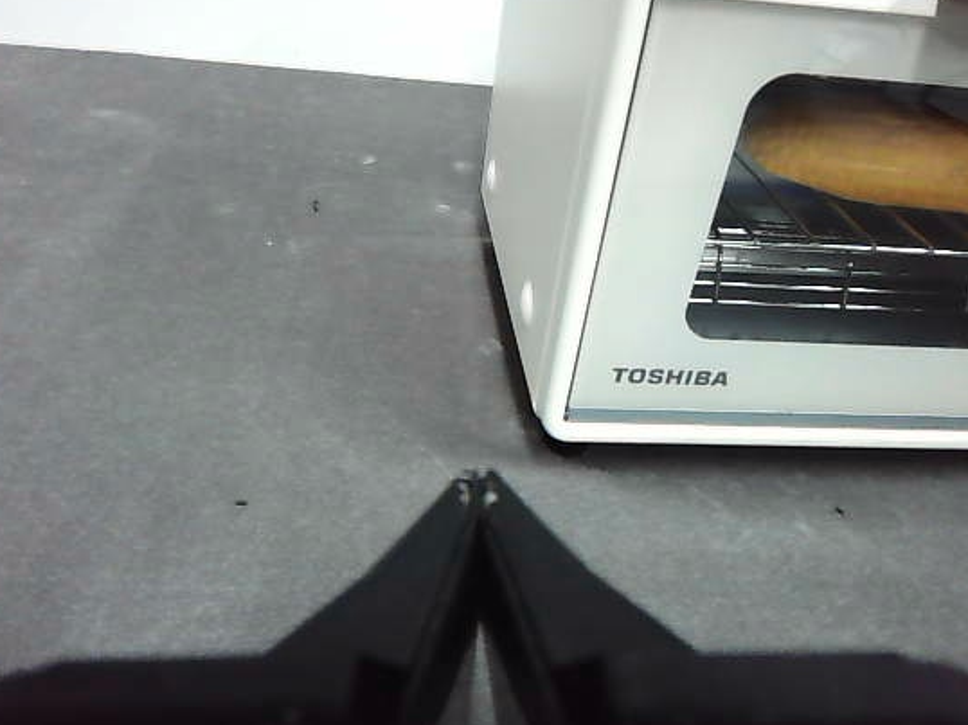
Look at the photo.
Q1. The oven closer than 7.4 cm to the fingertips?
A1. No

